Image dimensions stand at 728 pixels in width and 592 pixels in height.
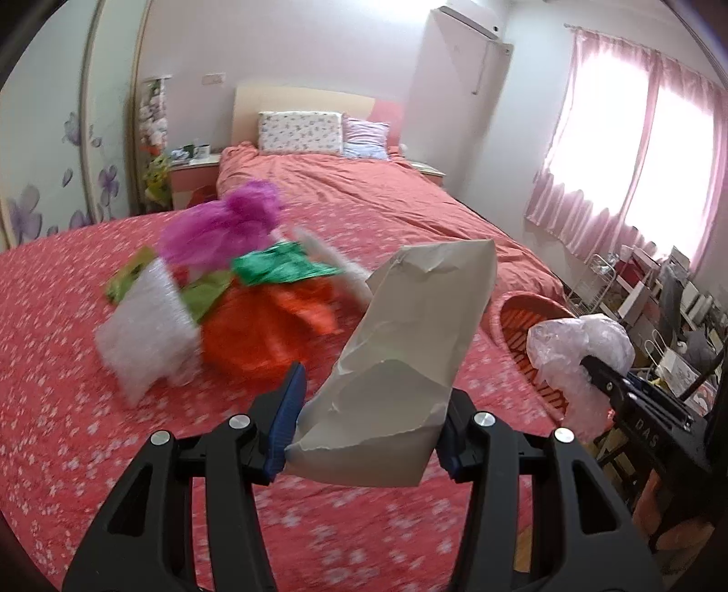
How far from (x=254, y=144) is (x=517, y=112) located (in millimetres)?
2617

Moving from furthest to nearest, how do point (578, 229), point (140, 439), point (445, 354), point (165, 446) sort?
point (578, 229) > point (140, 439) > point (445, 354) > point (165, 446)

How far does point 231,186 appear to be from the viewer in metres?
1.290

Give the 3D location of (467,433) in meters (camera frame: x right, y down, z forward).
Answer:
(0.031, 0.041, 0.073)

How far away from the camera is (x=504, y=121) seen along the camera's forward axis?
2328 millimetres

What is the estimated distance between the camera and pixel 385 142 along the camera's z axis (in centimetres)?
220.8

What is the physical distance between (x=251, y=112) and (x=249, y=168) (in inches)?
27.82

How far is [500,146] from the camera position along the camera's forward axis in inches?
97.56

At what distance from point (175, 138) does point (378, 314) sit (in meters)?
2.493

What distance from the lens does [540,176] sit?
2.077 m

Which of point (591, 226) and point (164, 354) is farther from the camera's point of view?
point (591, 226)

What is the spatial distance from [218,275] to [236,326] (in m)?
0.061

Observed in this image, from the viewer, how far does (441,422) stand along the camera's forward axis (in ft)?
0.263

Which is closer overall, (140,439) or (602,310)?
(140,439)

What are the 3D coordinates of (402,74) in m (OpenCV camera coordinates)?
(0.374, -2.078, 1.988)

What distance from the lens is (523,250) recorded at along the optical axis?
124.3cm

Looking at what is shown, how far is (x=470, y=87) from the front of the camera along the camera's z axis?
7.409ft

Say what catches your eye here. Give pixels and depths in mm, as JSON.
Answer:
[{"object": "crumpled beige paper bag", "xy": [409, 355], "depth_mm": 91}, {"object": "basket", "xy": [532, 314], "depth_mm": 451}, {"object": "nightstand", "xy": [193, 175], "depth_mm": 1605}]
